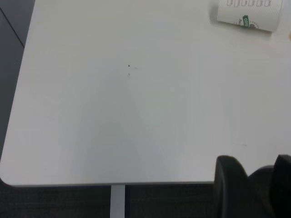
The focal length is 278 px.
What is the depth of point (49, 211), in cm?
121.1
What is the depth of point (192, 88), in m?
0.54
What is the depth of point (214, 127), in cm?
50.0
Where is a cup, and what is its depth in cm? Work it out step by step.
Position in the image: (248, 13)
Edge pixels: (217, 16), (279, 16)
Apparent span = 279 - 217 = 62 px
True span ~ 12.3 cm
Depth = focal length * true span / apparent span = 278 * 12.3 / 62 = 55.2 cm
